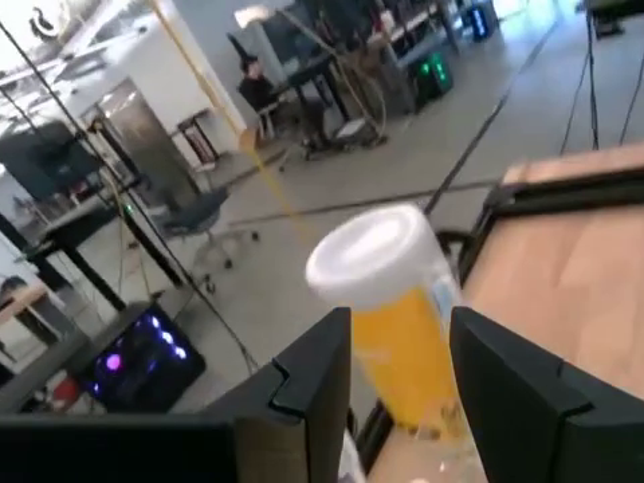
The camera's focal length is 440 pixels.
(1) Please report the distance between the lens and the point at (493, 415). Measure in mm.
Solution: 77 mm
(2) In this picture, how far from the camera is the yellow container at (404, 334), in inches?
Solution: 13 in
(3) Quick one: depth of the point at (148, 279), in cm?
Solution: 348 cm
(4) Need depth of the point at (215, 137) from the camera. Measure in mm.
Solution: 6037 mm
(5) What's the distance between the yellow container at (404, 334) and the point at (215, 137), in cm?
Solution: 609 cm
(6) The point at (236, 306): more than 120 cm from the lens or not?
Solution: yes
